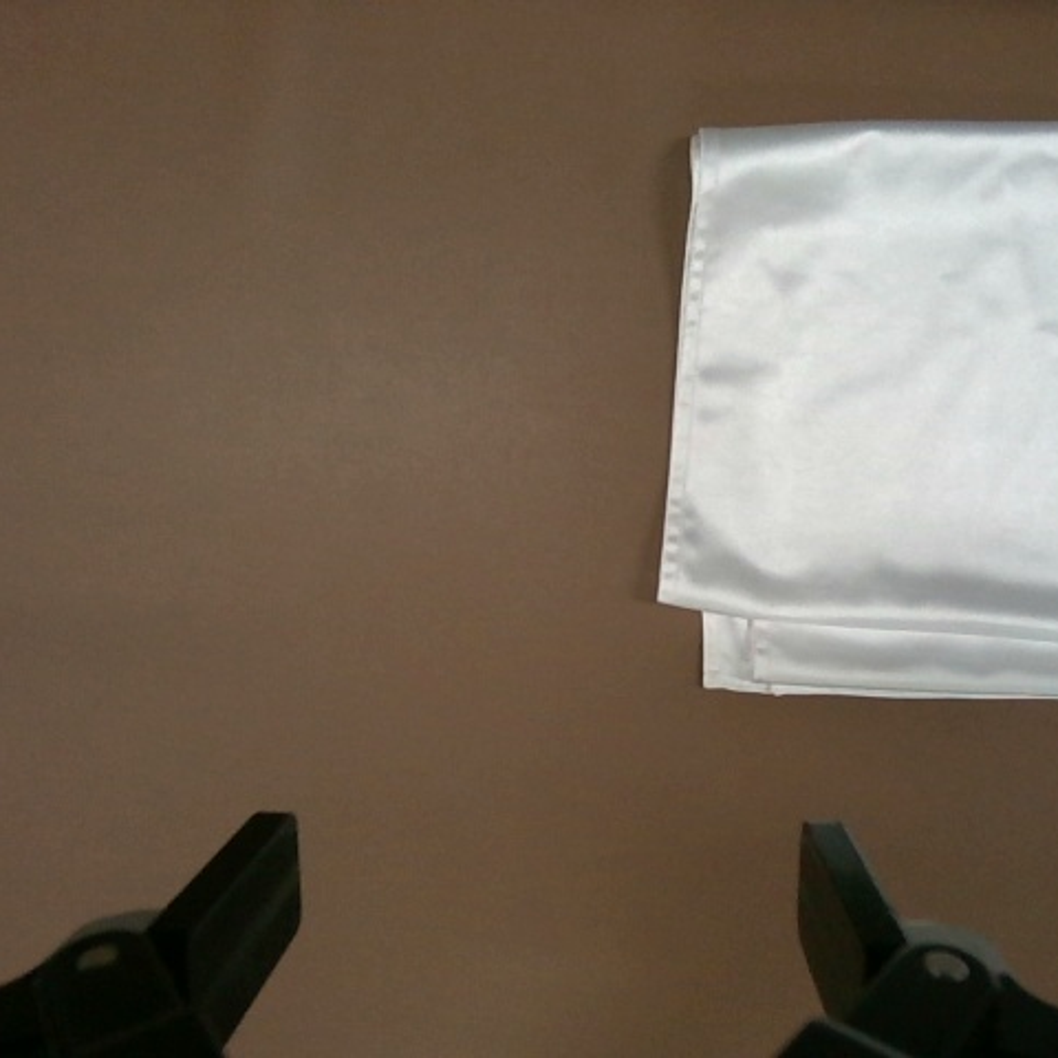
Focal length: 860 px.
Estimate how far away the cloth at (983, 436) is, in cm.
53.9
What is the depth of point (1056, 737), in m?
0.561
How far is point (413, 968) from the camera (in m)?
0.602
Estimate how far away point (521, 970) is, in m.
0.598
